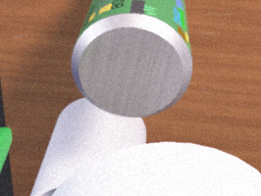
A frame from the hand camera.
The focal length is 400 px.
Which one is closer up, the spot at pixel (179, 0) or the can at (136, 34)?
The can at (136, 34) is nearer the lens.
Who's closer to the camera, the spot at pixel (223, 11) or the spot at pixel (183, 118)?
The spot at pixel (223, 11) is closer.
Give the depth of the spot at pixel (57, 80) relative to the camera. Use millimetres. No need to be exact.
The spot at pixel (57, 80) sits about 339 mm away.
